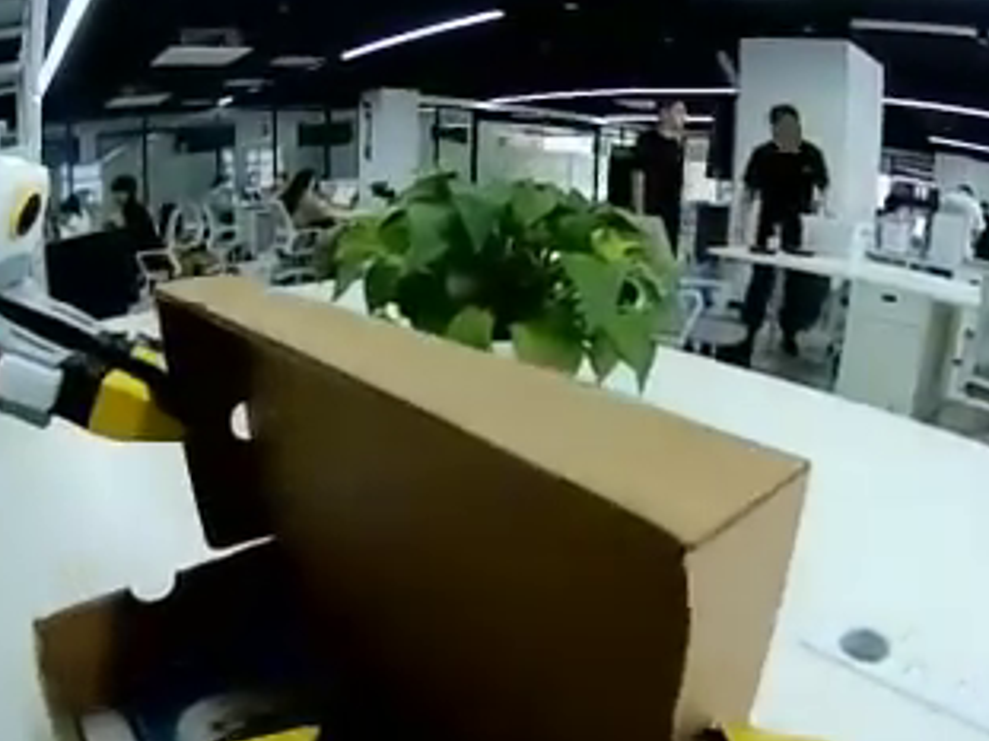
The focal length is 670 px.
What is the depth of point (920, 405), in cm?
271.4
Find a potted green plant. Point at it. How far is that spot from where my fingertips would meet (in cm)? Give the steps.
Where the fingertips would meet: pixel (568, 716), depth ~ 12.8 cm
Potted green plant: pixel (545, 271), depth ~ 62.1 cm
Ahead = object depth - fingertip depth = 62.1 - 12.8 = 49.3 cm
Right of the fingertips ~ 1.9 cm
Down from the fingertips ~ -21.8 cm
Distance = sqrt(ahead**2 + right**2 + down**2) = sqrt(49.3**2 + 1.9**2 + (-21.8)**2) = 53.9 cm
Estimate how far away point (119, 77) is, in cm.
488.2
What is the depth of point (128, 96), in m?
5.008
